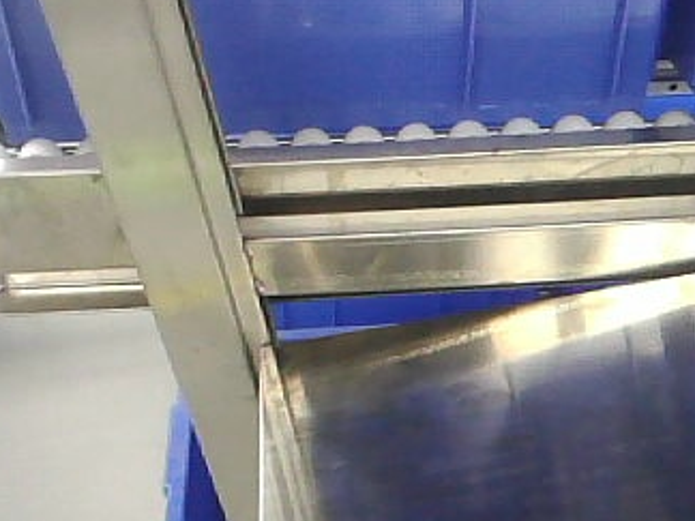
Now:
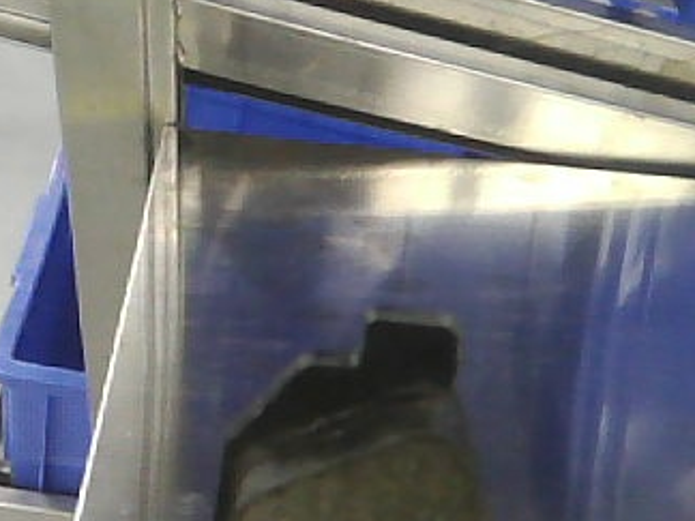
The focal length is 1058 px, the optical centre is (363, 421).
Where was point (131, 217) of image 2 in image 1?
[250, 438]
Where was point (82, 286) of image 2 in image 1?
[223, 499]
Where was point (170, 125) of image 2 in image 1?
[266, 345]
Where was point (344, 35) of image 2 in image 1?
[397, 230]
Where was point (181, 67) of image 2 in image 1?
[263, 296]
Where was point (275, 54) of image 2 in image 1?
[342, 261]
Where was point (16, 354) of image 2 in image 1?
out of view
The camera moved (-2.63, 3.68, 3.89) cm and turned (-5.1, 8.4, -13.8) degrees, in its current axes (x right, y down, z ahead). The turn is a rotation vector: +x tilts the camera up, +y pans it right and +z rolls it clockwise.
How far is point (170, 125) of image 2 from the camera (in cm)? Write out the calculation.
Match in image 1: (266, 345)
Lens distortion: small
Without the rotation = (266, 345) rotated by (5.1, -8.4, 13.8) degrees = (139, 206)
Shift in y = 206 - 125 = 81 px
Pixels from centre = 206 - 421 = -215 px
Depth = (focal length * move down - pixels from centre * move ahead) / shift = (1058 * 3.68 - (-215) * 3.89) / 81 = (3893.44 - (-836.35)) / 81 = 4729.79 / 81 = 58.4 cm
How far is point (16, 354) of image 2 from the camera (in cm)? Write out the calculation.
Match in image 1: out of view, so can't triangulate
Depth ≈ 86.1 cm
